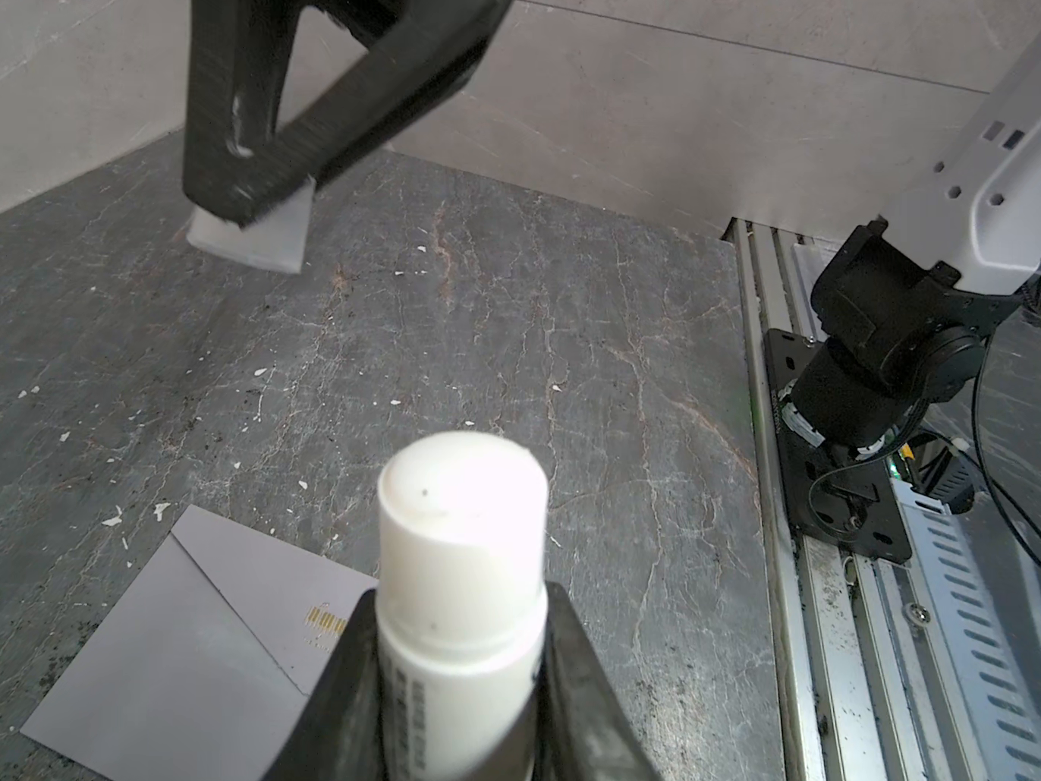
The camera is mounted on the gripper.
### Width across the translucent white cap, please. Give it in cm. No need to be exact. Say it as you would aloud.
two centimetres

